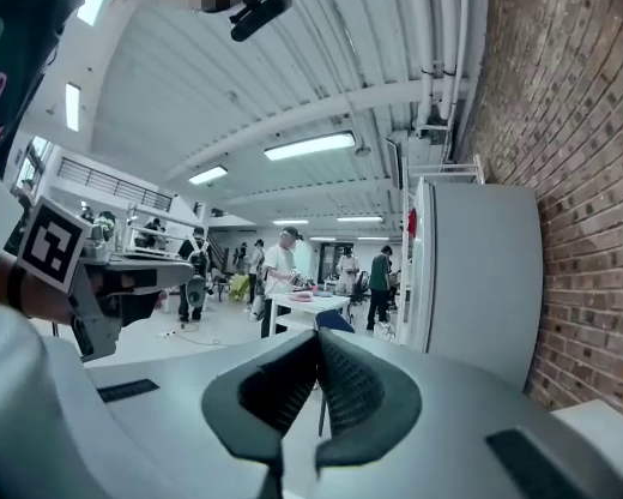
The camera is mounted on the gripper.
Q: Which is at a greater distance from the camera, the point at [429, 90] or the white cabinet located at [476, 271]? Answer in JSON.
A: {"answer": "point at [429, 90]"}
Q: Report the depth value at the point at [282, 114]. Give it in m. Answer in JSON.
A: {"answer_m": 1.96}
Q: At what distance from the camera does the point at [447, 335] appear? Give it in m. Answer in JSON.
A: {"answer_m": 0.59}
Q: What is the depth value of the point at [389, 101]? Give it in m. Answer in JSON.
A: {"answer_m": 1.43}
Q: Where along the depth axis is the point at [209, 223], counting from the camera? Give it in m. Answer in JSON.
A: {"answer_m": 4.42}
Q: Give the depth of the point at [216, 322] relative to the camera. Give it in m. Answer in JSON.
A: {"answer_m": 2.77}
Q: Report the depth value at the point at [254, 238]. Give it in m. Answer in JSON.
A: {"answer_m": 4.45}
